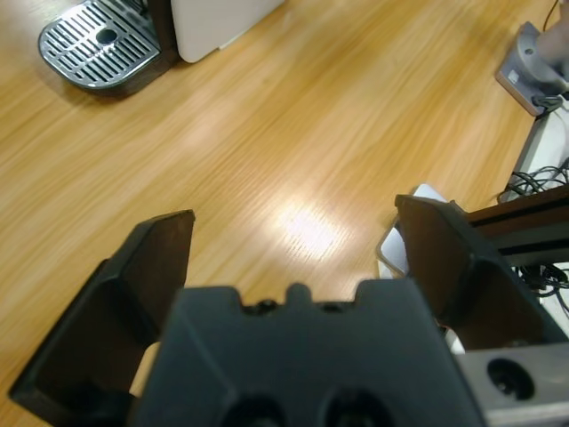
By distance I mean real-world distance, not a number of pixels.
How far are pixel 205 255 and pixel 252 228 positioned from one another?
5.0 centimetres

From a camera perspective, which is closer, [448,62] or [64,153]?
[64,153]

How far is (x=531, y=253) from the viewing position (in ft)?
0.65

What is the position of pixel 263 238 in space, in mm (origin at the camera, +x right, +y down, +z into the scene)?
(-26, 8, 256)

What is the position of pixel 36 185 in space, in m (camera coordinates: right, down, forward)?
(-0.208, -0.037, 0.213)

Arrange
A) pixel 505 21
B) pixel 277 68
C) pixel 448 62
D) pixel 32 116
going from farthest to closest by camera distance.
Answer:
pixel 505 21 > pixel 448 62 > pixel 277 68 > pixel 32 116

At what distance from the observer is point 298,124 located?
291mm

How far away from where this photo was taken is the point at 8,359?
0.608 ft

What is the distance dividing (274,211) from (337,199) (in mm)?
72

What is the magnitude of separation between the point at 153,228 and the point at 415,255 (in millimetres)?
99

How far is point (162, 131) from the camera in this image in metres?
0.25

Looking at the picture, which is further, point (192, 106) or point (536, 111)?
point (536, 111)

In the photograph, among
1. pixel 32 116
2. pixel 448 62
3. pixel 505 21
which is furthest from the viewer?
pixel 505 21

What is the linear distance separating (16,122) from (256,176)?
0.686 ft

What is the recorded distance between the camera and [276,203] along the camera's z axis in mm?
266

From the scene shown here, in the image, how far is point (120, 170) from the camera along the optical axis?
0.23 metres

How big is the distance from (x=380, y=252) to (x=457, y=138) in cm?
20.8

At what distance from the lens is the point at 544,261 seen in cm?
19.9

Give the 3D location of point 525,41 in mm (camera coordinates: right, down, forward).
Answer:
(380, -305, 407)

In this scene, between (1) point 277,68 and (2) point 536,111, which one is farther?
(2) point 536,111

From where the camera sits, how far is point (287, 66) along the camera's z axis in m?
0.30

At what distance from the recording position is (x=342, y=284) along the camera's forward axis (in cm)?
26.9
